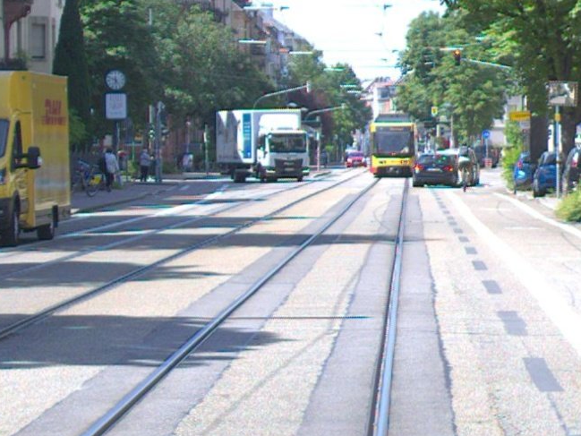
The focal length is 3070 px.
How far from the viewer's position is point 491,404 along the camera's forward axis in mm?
17673

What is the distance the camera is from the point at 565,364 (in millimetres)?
21238

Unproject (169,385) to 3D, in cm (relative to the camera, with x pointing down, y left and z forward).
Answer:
(102, 74, 1892)

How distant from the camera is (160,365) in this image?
813 inches

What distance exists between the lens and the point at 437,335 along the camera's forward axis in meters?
23.9

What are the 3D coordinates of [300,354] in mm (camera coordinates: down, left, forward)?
(955, -67, 21602)

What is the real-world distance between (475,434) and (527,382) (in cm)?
351

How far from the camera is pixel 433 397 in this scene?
17.9 m

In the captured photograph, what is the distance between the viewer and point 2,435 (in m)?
15.8

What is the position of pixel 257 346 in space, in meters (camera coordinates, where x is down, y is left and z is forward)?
(0.94, 0.25, 22.81)

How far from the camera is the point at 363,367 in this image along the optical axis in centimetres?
2036

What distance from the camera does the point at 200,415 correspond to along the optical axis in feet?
55.4

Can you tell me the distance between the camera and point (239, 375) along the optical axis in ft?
64.5
